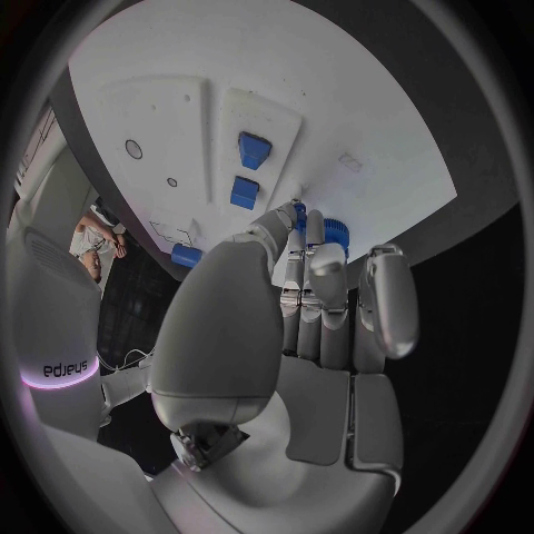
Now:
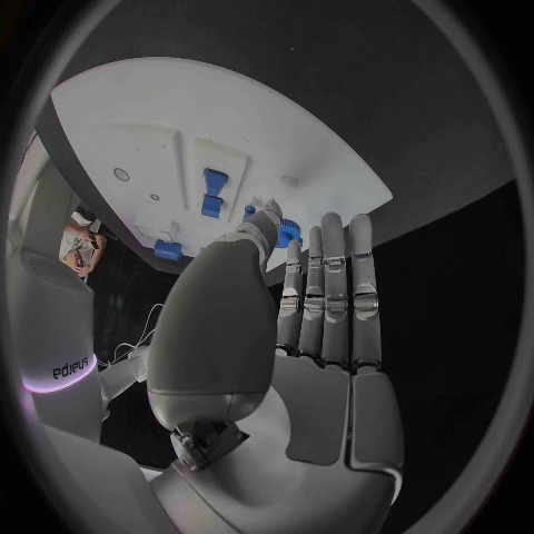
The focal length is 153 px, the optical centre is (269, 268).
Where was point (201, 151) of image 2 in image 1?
[239, 104]
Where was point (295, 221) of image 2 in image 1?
[344, 223]
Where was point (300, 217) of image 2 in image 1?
[352, 218]
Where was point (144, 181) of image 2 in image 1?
[159, 158]
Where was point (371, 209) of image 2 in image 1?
[432, 211]
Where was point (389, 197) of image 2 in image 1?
[454, 195]
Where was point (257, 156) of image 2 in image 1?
[313, 120]
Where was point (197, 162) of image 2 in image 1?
[230, 124]
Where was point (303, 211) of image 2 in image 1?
[356, 211]
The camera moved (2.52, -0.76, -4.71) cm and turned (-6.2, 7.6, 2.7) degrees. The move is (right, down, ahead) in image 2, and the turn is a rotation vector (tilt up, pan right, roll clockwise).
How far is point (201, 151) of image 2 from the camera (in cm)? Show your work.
Match in image 1: (239, 104)
Lens distortion: too large to triangulate
Depth ≈ 10.6 cm
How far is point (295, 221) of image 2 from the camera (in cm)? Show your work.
Match in image 1: (344, 223)
Lens distortion: too large to triangulate
Depth ≈ 20.9 cm
